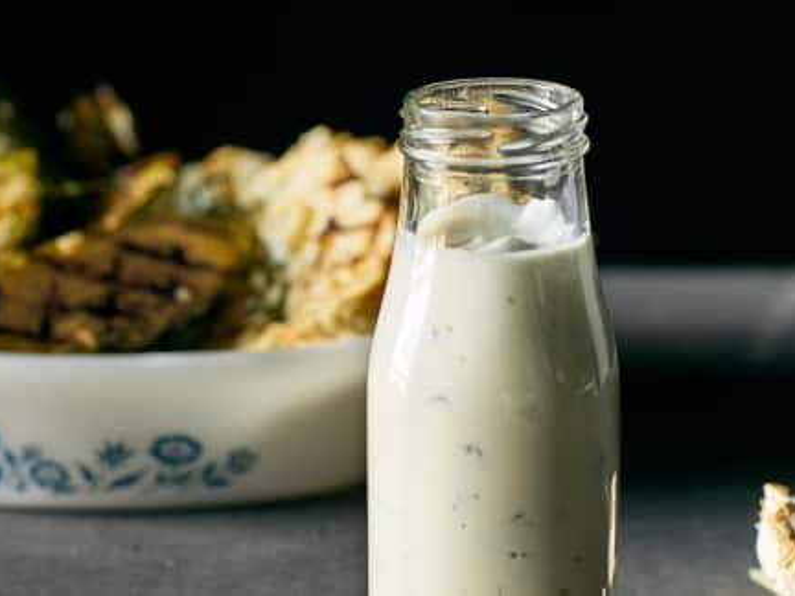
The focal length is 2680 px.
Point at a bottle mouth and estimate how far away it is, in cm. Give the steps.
Position in the image: (494, 124)
Endpoints: (403, 127), (586, 122)
Span in pixels = sqrt((586 - 403)^2 + (127 - 122)^2) = 183 px
Actual span ≈ 4.4 cm
Depth = focal length * actual span / span in pixels = 2680 * 4.4 / 183 = 64.4 cm
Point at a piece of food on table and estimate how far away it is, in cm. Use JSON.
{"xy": [89, 289], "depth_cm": 80.9}
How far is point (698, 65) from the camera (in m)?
1.082
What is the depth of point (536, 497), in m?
0.653
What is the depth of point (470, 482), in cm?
65.1
